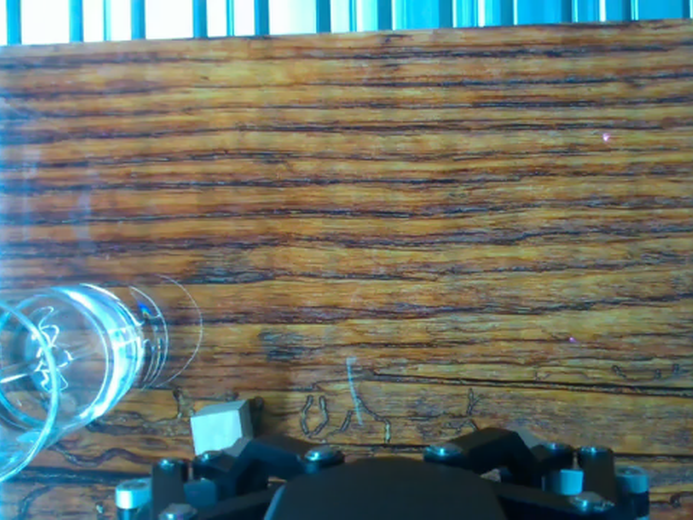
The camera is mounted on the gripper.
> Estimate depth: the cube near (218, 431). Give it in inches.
15.4 in
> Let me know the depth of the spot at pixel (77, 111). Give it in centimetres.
42.4 cm
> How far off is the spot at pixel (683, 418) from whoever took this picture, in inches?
15.5 in
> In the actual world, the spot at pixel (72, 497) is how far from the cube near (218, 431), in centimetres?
11.3 cm
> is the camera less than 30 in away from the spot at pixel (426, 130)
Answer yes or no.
Yes
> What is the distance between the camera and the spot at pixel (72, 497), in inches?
16.7 in
